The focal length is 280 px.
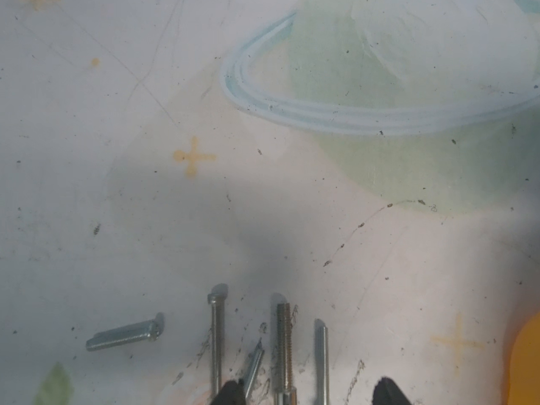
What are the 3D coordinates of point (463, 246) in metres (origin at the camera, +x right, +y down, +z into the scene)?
(0.120, 0.026, 0.161)

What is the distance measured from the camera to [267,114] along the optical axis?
7.23 inches

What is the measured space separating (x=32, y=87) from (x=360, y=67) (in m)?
0.20

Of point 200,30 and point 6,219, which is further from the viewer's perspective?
point 200,30

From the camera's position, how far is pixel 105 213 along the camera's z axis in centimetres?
17.0

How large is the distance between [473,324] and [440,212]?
0.07m

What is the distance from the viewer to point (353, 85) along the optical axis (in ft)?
0.62

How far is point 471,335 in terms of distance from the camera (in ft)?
0.49

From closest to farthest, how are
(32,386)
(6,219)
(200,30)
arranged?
(32,386), (6,219), (200,30)

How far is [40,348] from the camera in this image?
153mm

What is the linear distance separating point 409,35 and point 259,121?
0.12m

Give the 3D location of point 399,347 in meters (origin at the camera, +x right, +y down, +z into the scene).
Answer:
(0.073, 0.077, 0.148)

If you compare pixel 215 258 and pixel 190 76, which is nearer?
pixel 215 258

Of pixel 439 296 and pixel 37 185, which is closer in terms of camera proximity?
pixel 439 296

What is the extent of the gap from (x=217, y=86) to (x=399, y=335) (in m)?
0.18

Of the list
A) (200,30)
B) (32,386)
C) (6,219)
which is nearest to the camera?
(32,386)

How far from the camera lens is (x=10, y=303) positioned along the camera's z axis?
0.16 m

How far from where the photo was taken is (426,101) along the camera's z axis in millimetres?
185

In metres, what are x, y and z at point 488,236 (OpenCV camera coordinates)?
(0.138, 0.020, 0.162)

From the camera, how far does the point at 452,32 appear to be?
0.20m

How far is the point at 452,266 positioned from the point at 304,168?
10.6 centimetres

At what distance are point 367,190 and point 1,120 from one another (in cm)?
21.1

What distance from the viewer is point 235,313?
0.15 metres
